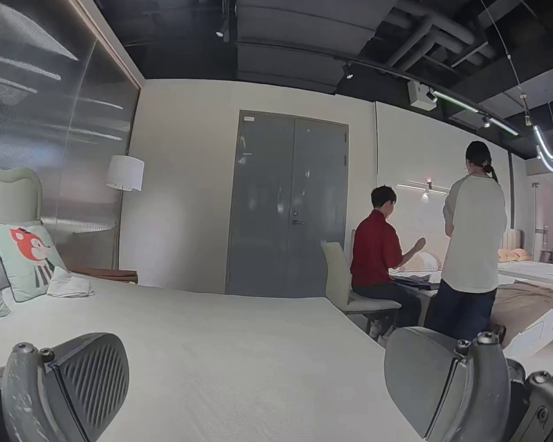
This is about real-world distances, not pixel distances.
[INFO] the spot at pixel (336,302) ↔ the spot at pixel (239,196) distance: 1.77 meters
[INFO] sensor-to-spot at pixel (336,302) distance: 1.54 meters
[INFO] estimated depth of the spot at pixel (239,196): 2.89 meters
